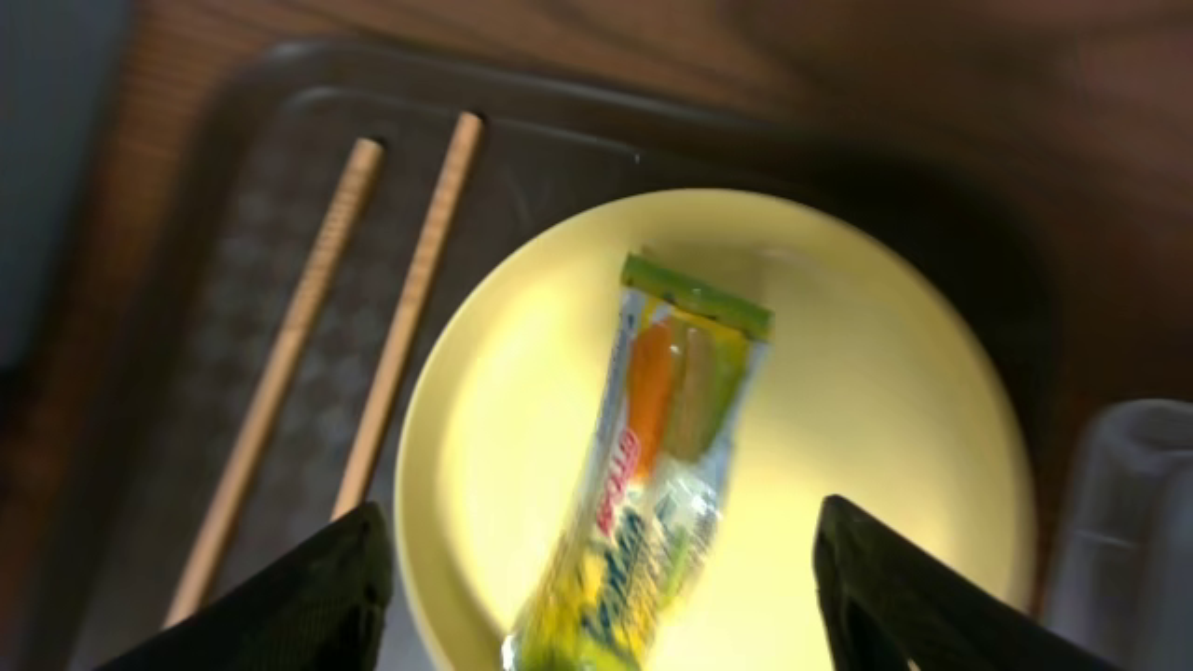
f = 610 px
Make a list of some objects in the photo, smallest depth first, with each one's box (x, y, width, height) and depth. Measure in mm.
- colorful plastic snack packet: [501, 255, 271, 416]; 188 mm
- yellow round plate: [395, 190, 640, 481]; 193 mm
- wooden chopstick: [332, 112, 151, 408]; 213 mm
- wooden chopstick: [164, 138, 220, 488]; 215 mm
- black tray: [21, 41, 1034, 628]; 220 mm

